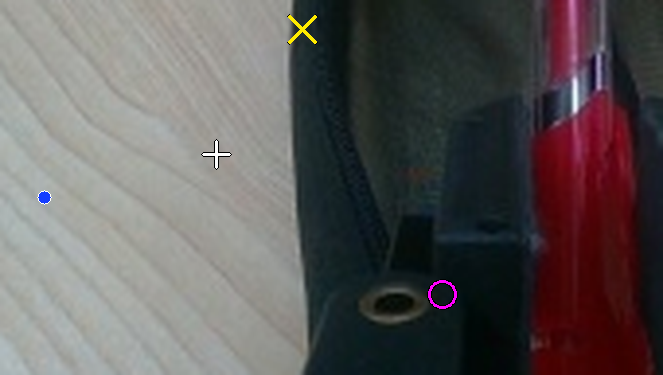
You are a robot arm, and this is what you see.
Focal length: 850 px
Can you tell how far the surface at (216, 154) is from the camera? about 0.225 meters
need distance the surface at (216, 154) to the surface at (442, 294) about 0.155 meters
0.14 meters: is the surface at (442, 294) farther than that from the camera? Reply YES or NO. NO
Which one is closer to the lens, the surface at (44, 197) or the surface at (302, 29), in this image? the surface at (302, 29)
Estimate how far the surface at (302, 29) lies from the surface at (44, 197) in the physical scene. about 0.105 meters
